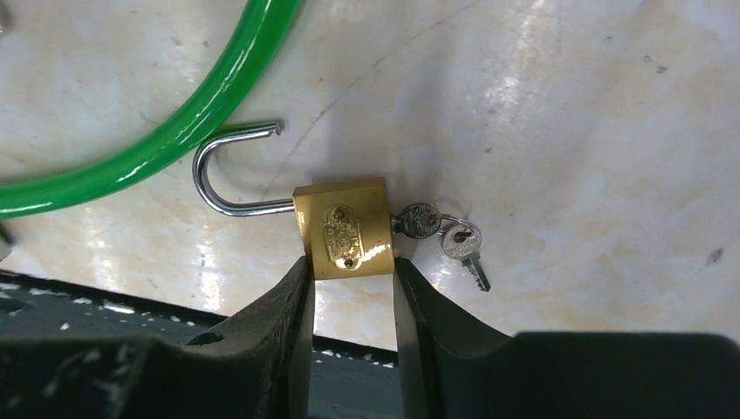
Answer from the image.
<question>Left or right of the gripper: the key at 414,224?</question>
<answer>right</answer>
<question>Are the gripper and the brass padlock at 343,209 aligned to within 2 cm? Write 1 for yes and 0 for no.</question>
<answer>0</answer>
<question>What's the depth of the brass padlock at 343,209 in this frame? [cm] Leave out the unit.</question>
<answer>12</answer>
